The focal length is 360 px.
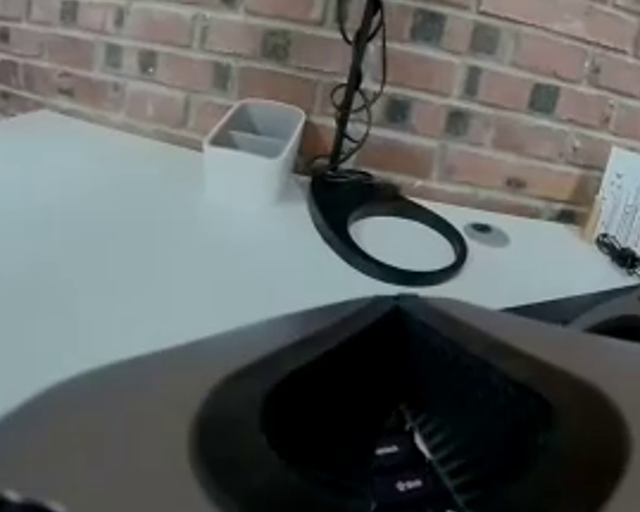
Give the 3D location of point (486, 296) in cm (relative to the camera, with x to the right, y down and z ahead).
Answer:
(15.0, 4.4, 32.0)

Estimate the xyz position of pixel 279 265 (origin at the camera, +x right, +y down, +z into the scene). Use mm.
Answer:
(-36, 9, 331)

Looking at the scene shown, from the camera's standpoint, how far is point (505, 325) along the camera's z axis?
9.1 centimetres

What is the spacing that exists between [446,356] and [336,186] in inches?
13.74

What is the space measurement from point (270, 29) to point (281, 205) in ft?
0.753

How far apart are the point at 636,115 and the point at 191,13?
661mm

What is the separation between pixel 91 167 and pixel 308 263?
0.981 ft

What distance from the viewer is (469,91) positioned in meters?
0.399

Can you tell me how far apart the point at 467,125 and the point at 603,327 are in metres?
0.353

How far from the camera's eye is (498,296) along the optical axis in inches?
12.66

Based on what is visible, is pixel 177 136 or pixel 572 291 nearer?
pixel 572 291

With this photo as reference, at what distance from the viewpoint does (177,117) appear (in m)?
0.496

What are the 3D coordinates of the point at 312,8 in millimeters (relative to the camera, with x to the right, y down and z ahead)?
(-21, -302, 377)

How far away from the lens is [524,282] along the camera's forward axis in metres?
0.342

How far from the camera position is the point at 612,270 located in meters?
0.361

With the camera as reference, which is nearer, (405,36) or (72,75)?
(405,36)

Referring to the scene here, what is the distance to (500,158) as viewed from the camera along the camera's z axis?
0.442 meters

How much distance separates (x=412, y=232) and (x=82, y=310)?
0.320 m

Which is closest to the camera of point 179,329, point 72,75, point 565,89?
point 179,329

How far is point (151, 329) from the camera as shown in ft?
0.833

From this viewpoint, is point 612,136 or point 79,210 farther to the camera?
point 612,136

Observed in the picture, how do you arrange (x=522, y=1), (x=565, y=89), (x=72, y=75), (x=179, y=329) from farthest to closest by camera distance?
(x=72, y=75), (x=565, y=89), (x=522, y=1), (x=179, y=329)

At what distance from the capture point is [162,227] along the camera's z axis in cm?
34.9
